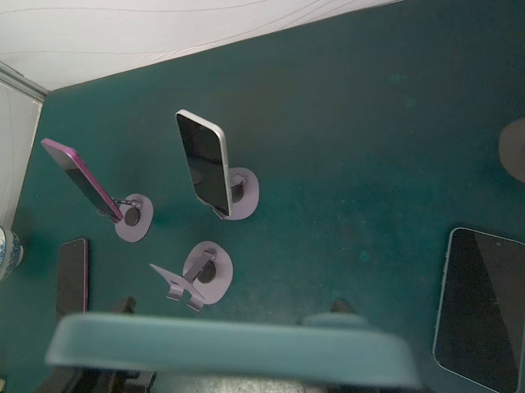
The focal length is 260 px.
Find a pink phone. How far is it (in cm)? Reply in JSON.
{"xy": [66, 157], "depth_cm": 32.7}
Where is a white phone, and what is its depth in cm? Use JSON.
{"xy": [204, 139], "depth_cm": 28.9}
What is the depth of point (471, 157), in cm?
33.3
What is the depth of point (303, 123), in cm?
42.9
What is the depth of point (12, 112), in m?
0.651
